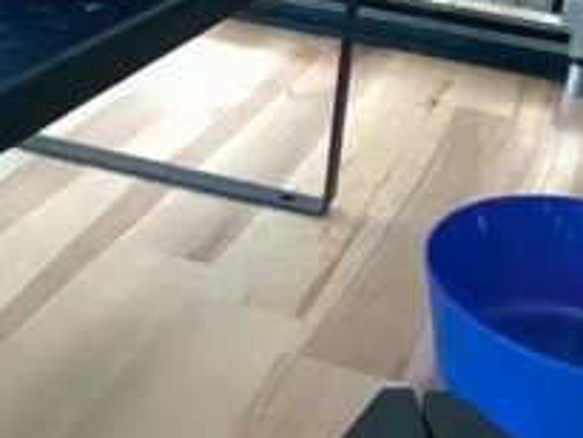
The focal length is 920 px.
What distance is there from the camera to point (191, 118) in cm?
52.8

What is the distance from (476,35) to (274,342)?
0.392m

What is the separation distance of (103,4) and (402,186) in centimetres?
27.4

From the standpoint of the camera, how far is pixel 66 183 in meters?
0.444

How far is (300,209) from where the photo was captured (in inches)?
17.15

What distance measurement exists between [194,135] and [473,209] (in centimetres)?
21.2

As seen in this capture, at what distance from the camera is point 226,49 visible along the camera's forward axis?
2.125 feet

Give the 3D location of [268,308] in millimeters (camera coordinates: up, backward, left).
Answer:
(-36, -362, 8)

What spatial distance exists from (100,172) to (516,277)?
0.213 metres

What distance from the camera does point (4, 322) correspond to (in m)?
0.340

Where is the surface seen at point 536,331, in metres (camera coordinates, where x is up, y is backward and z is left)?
(-0.043, -0.349, -0.095)

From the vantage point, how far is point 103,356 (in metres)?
0.327

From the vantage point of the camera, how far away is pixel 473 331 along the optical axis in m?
0.276

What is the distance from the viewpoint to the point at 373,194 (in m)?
0.459

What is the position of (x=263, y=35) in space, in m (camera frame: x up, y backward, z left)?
(0.132, -0.684, 0.019)

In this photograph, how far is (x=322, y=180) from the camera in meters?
0.467
